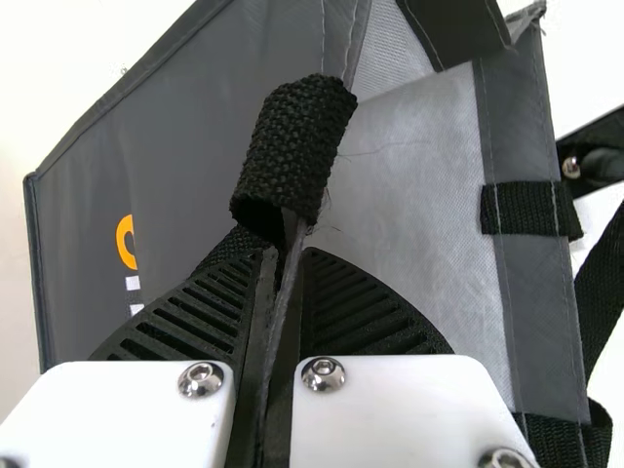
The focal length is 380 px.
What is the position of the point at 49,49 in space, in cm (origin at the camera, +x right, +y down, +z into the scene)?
(-35.6, -24.9, 51.1)

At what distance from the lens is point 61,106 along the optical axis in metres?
0.49

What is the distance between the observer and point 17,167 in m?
0.45

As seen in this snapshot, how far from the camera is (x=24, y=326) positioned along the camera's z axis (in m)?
0.40

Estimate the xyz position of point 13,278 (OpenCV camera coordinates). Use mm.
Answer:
(-327, 49, 414)

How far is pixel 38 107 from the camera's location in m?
0.48

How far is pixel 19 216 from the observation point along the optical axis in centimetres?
43.6

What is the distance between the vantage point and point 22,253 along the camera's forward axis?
1.400 feet

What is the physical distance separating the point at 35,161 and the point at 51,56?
15.8 cm

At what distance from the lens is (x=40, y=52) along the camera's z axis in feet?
1.66

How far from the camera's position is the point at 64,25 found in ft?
1.74

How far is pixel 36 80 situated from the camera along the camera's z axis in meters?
0.49

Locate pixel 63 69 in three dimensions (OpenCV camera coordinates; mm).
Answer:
(-335, -221, 510)
